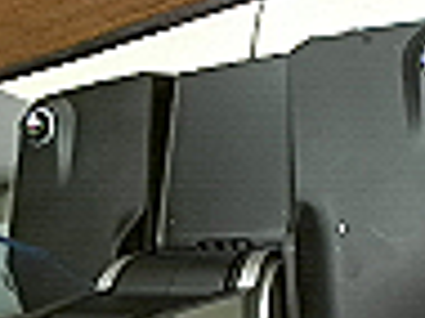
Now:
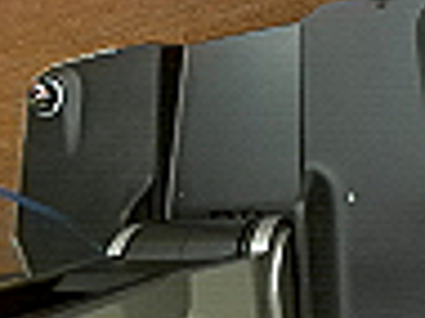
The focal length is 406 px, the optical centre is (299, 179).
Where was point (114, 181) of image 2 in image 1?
[105, 212]
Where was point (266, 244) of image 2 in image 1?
[252, 280]
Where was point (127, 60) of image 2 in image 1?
[119, 91]
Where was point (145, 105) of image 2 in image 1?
[136, 136]
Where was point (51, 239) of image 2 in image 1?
[42, 271]
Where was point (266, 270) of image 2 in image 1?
[253, 306]
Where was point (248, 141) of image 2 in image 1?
[238, 171]
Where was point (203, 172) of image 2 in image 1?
[194, 202]
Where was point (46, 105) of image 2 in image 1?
[38, 135]
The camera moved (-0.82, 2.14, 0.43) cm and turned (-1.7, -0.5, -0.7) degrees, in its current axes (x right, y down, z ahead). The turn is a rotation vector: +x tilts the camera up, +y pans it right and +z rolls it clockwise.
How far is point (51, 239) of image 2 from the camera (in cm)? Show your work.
Same point in image 1: (42, 271)
Lens distortion: small
Without the rotation = (42, 271) rotated by (1.7, 0.5, 0.7) degrees = (47, 255)
Disparity in y = 255 - 239 = 16 px
Pixels from centre = 255 - 179 = 76 px
Depth = (focal length * move down - pixels from centre * move ahead) / disparity = (406 * 2.14 - 76 * 0.43) / 16 = (868.84 - 32.68) / 16 = 836.16 / 16 = 52.3 cm
